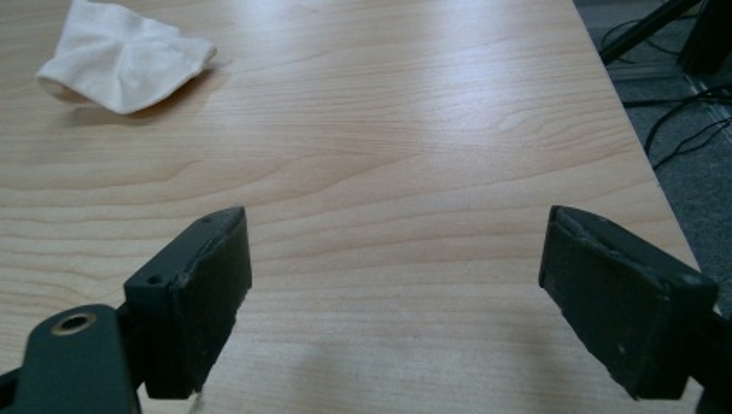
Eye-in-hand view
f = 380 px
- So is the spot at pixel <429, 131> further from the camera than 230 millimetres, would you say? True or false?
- false
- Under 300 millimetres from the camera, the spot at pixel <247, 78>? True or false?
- true
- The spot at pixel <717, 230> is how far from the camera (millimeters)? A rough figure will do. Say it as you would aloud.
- eight hundred forty millimetres
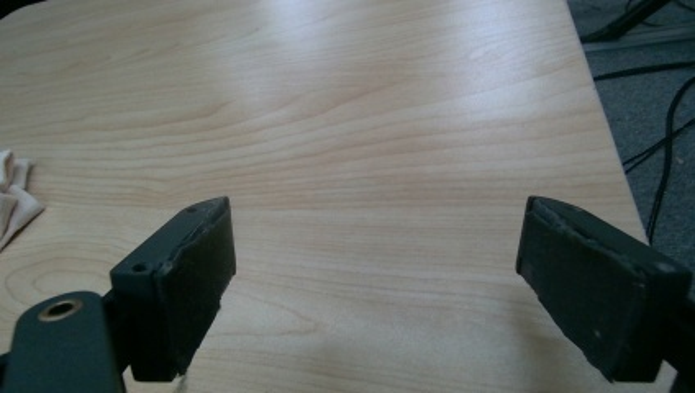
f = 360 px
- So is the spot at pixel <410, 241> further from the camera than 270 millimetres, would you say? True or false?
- false
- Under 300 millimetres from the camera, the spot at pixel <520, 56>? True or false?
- true
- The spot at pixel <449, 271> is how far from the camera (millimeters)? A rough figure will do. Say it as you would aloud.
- one hundred twenty-two millimetres
